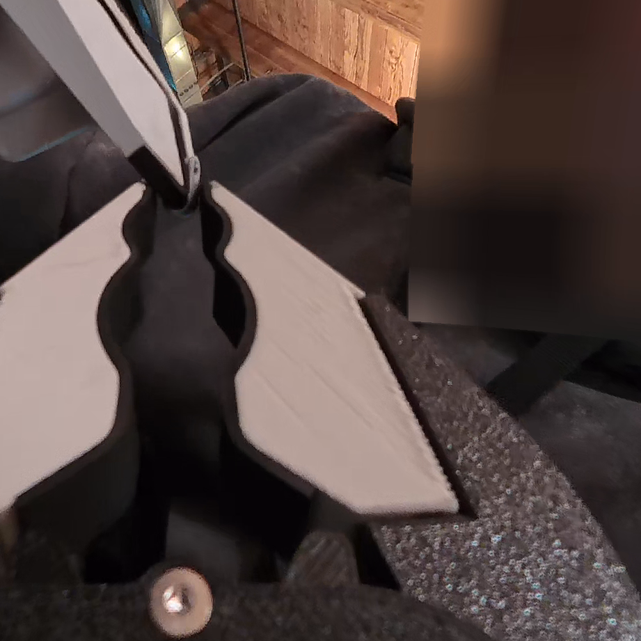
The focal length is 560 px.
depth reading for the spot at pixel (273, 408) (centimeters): 8
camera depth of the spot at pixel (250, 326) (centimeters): 10
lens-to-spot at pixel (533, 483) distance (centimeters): 8
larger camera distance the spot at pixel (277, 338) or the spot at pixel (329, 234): spot at pixel (329, 234)
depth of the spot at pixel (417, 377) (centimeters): 9
